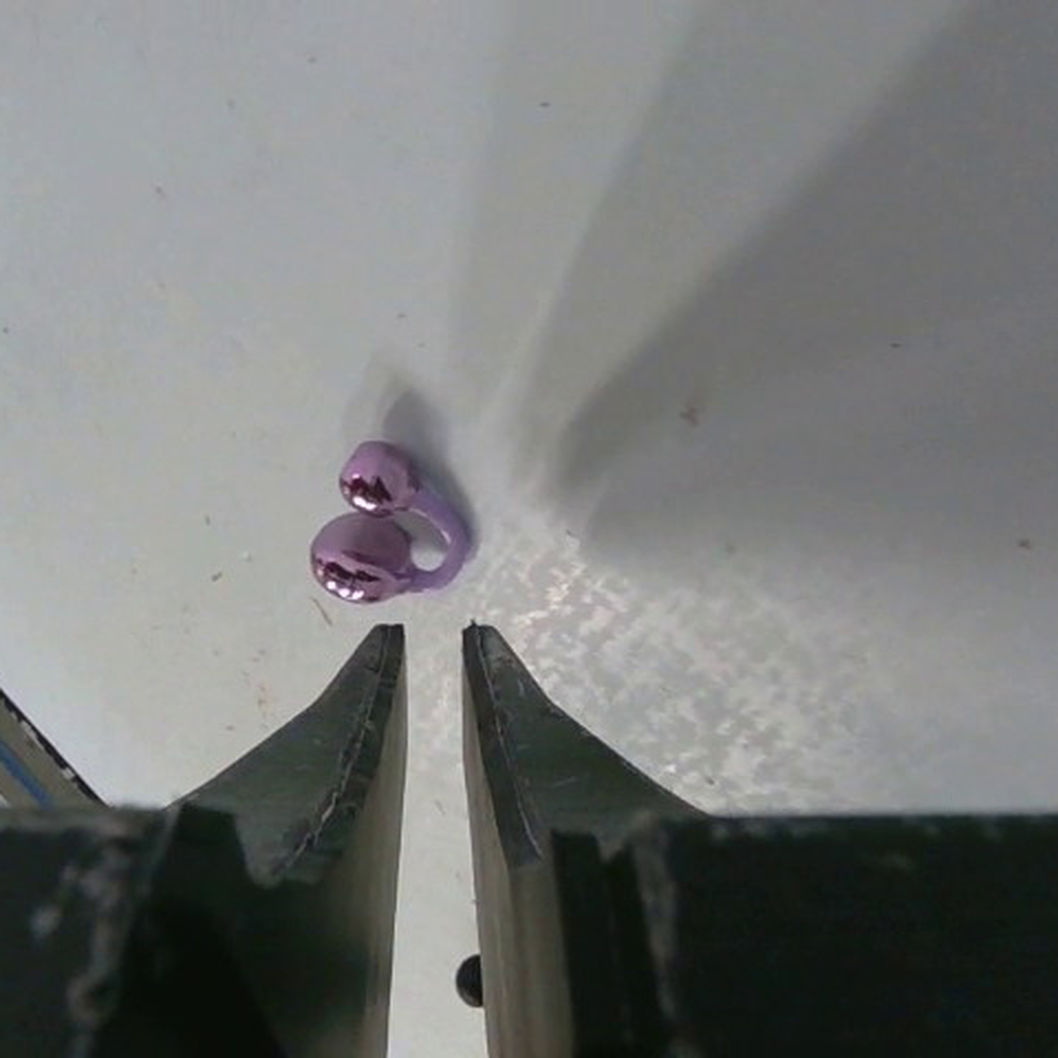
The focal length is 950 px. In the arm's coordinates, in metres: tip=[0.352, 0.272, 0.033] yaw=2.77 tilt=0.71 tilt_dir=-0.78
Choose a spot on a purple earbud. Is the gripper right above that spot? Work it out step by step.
Purple earbud: pixel (369, 571)
Where the gripper would land: (509, 578)
Gap right in the image ≈ -0.017 m
Gap up in the image ≈ 0.004 m
Image right, in the arm's axes = (cos(yaw), sin(yaw)) = (cos(2.77), sin(2.77)) = (-0.932, 0.363)
Image up, in the arm's axes = (-sin(yaw), cos(yaw)) = (-0.363, -0.932)
Move = gap right × image right + gap up × image up = -0.017 × (-0.932, 0.363) + 0.004 × (-0.363, -0.932) = (0.014, -0.010) m
Target = tip + move = (0.352, 0.272) + (0.014, -0.010) = (0.366, 0.262) m
Distance to move = √(0.014² + (-0.010)²) = 0.017 m
Lined up (within 0.02 m)? 0.017 < 0.02, so yes
